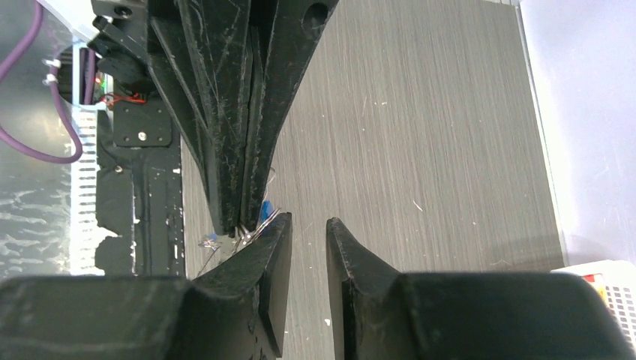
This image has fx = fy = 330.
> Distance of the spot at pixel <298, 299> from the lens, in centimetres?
About 46.9 centimetres.
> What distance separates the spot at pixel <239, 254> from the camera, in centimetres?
About 9.8 centimetres.
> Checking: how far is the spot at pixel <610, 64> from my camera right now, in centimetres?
About 58.8 centimetres.
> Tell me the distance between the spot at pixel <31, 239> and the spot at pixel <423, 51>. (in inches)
About 26.4 inches.
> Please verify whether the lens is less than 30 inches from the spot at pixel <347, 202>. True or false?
True.
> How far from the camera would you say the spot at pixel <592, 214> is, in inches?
About 24.6 inches.
